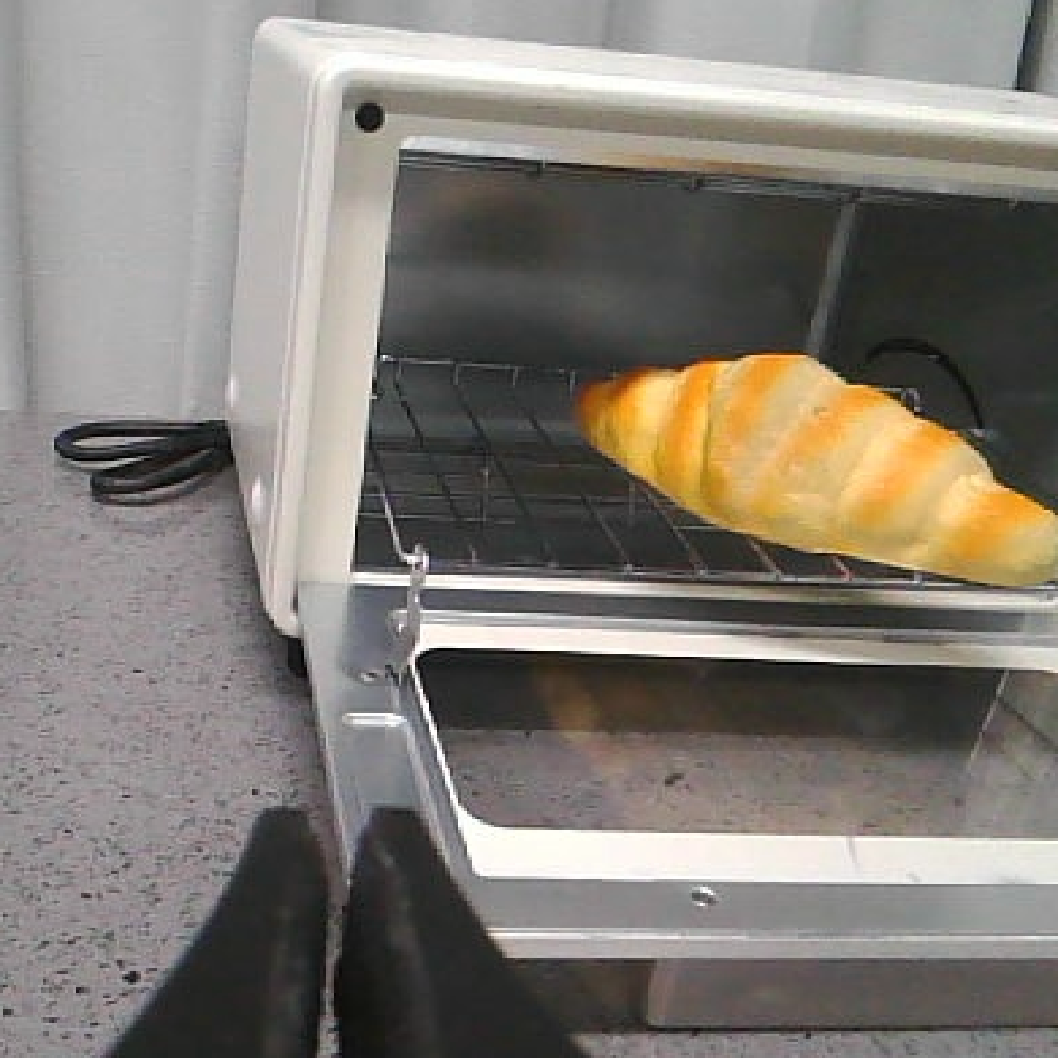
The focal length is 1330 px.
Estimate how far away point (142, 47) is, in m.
0.642
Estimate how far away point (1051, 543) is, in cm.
39.1
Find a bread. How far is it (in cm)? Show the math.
Position in the image: (790, 457)
Edges: (797, 546), (847, 383)
Size in pixels = √((847 − 797)² + (546 − 383)²) = 170 px
Actual size ≈ 5.4 cm
Depth = focal length × actual size / size in pixels = 1330 × 5.4 / 170 = 42.2 cm
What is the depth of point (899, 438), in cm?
40.1
